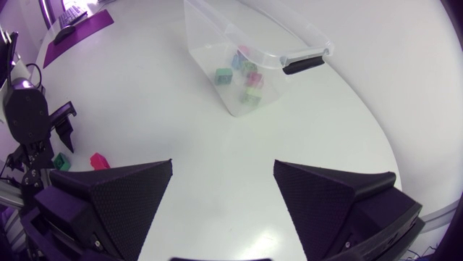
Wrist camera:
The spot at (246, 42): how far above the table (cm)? approx. 17.6 centimeters
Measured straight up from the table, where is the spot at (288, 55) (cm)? approx. 17.5 centimeters
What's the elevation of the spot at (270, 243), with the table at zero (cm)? approx. 0.0 centimeters
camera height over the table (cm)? approx. 27.1 centimeters
